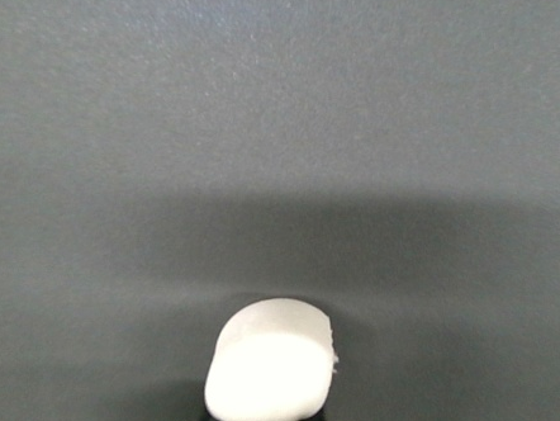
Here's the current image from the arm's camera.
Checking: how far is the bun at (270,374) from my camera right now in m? 0.123 m.
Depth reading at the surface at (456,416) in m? 0.168 m from the camera.
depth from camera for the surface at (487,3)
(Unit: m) About 0.145 m.
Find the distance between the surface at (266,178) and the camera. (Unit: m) Depth: 0.154 m.
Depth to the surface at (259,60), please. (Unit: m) About 0.148 m from the camera.
